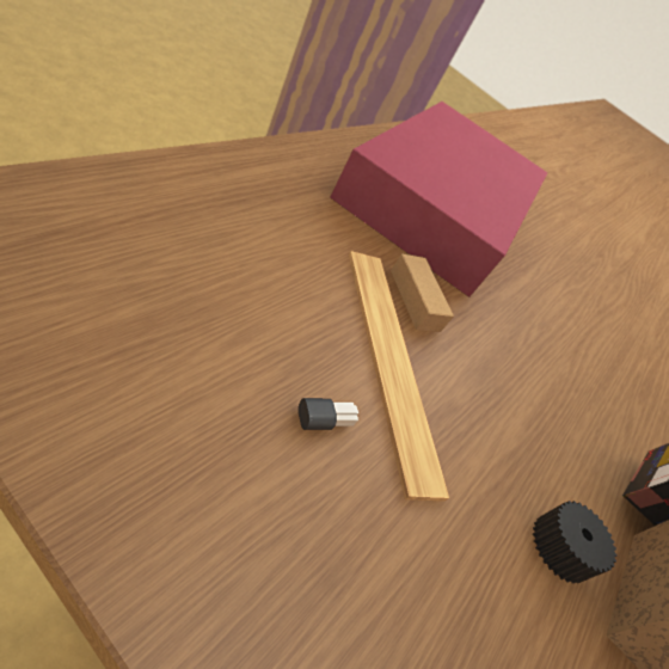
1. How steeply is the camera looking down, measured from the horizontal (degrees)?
42°.
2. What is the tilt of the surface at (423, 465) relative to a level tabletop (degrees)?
0°.
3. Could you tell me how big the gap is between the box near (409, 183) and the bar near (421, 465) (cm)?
4.0 cm.
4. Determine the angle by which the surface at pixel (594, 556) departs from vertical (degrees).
90°.
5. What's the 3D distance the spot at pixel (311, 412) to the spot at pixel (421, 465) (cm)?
7.5 cm.
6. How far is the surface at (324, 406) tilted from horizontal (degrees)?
2°.
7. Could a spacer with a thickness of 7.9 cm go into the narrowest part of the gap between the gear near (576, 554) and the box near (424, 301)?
Yes.
